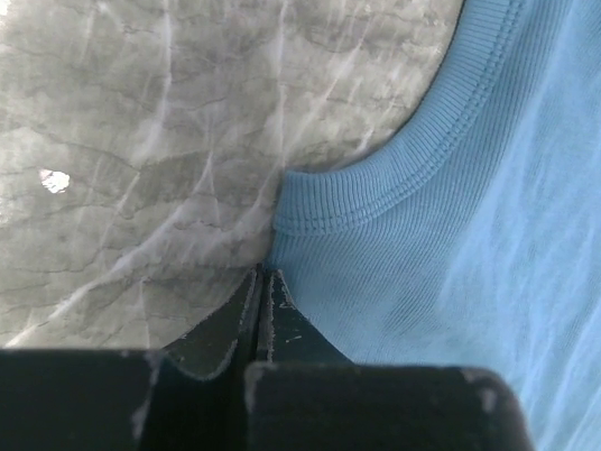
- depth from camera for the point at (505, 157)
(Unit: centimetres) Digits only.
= 16.4
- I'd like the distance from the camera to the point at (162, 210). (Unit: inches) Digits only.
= 5.1
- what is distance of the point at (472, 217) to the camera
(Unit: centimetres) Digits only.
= 17.0
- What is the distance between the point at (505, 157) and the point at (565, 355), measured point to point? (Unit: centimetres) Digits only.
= 15.7
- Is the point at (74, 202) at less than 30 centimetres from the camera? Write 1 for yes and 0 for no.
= 1
